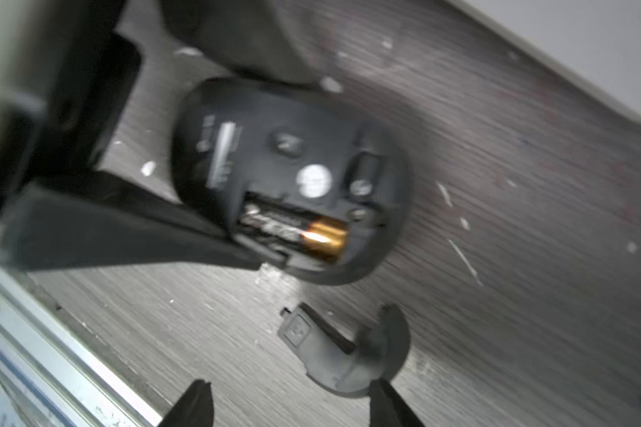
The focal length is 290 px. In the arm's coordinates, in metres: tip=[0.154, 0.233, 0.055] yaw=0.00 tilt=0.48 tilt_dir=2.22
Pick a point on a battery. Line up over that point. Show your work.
Battery: at (317, 233)
Going straight down, the gripper lands at: (325, 334)
Gap right in the picture ≈ 0.004 m
Gap up in the picture ≈ 0.048 m
Picture right, in the arm's axes = (cos(yaw), sin(yaw)) = (cos(0.00), sin(0.00)) = (1.000, 0.000)
Picture up, in the arm's axes = (-sin(yaw), cos(yaw)) = (0.000, 1.000)
Move = gap right * picture right + gap up * picture up = 0.004 * (1.000, 0.000) + 0.048 * (0.000, 1.000) = (0.004, 0.048) m
Target = tip + move = (0.154, 0.233) + (0.004, 0.048) = (0.158, 0.281) m
Distance to move = sqrt(0.004^2 + 0.048^2) = 0.048 m
Lined up before moving (within 0.02 m)? 0.048 >= 0.02, so no
